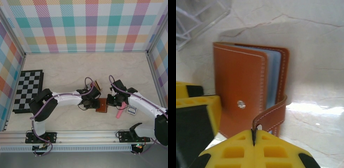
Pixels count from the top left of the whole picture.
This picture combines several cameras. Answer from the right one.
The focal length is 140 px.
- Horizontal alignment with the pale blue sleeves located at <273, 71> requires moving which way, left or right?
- right
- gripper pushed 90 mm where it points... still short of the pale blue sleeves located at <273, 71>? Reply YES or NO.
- NO
